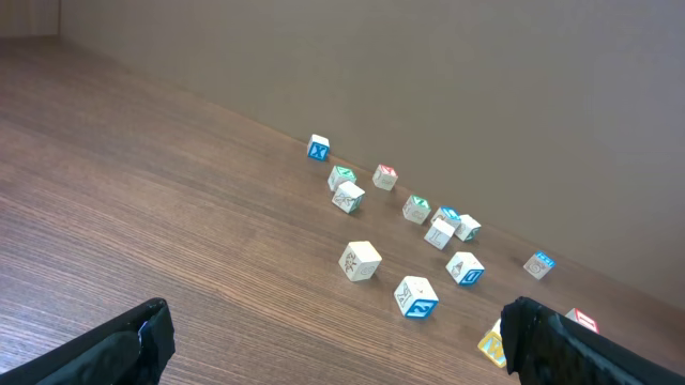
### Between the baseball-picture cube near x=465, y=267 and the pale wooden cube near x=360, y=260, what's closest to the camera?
the pale wooden cube

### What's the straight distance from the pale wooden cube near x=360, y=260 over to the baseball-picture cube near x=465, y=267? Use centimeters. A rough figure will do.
around 16 centimeters

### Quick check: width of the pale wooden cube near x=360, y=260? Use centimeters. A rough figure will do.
around 4 centimeters

